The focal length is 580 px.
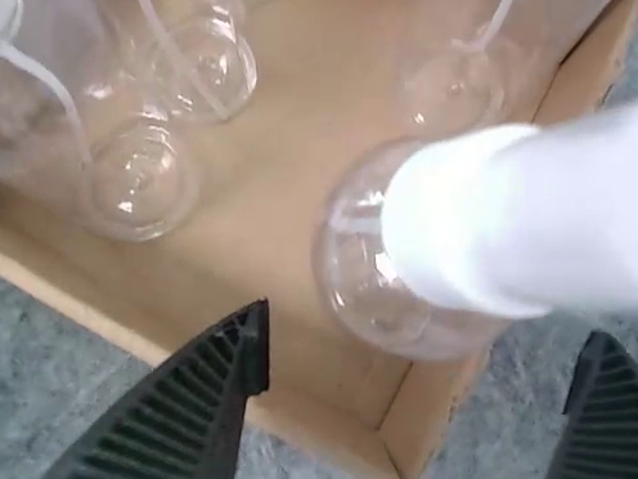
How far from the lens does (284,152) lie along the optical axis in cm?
20.4

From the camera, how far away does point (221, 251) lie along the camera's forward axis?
19.7 cm

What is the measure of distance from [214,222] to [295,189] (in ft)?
0.098

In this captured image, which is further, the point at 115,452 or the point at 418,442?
the point at 418,442

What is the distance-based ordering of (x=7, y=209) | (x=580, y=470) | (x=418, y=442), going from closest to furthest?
(x=580, y=470), (x=418, y=442), (x=7, y=209)

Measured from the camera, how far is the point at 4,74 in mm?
103

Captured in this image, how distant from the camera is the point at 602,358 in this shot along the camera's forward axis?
0.106 metres

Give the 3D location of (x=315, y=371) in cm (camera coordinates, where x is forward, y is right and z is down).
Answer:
(18.7, -0.1, 4.2)

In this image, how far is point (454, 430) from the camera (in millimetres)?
181

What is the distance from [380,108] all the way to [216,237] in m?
0.074

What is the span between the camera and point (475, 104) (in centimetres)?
20.2

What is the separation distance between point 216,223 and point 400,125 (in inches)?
2.90

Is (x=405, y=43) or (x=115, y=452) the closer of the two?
(x=115, y=452)

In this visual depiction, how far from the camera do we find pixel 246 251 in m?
0.197

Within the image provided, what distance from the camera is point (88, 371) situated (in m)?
0.188

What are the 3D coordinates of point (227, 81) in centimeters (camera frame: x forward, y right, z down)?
(20.6, -3.3, -5.6)

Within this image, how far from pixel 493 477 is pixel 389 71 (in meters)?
0.141
